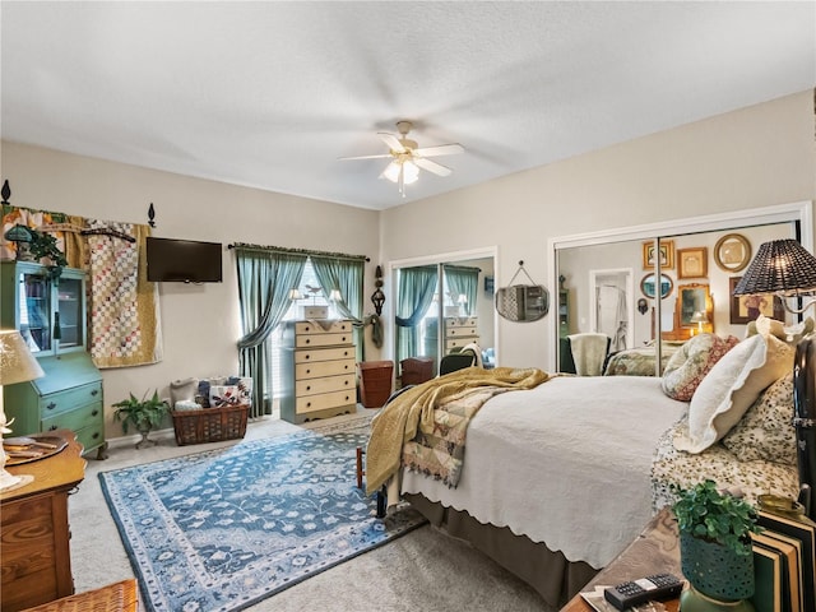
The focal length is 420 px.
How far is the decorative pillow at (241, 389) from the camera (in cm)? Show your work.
Edges: (243, 376), (243, 404)
Real size across the line of sight: about 30.7 cm
Size in pixels = 404 - 376 = 28 px
Distance from the camera = focal length * real size / size in pixels = 420 * 30.7 / 28 = 460.5 cm
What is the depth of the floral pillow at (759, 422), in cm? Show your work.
Edges: (788, 373), (788, 465)
Real size across the line of sight: about 32.0 cm
Size in pixels = 465 - 373 = 92 px
Distance from the camera = focal length * real size / size in pixels = 420 * 32.0 / 92 = 146.1 cm
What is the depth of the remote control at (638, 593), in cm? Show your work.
Edges: (607, 602), (682, 581)
Real size across the line of sight: about 16.2 cm
Size in pixels = sqrt((682 - 607)^2 + (602 - 581)^2) = 78 px
Distance from the camera = focal length * real size / size in pixels = 420 * 16.2 / 78 = 87.2 cm
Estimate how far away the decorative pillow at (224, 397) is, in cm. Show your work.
Edges: (209, 396), (240, 396)
Real size across the line of sight: about 32.1 cm
Size in pixels = 240 - 209 = 31 px
Distance from the camera = focal length * real size / size in pixels = 420 * 32.1 / 31 = 434.9 cm
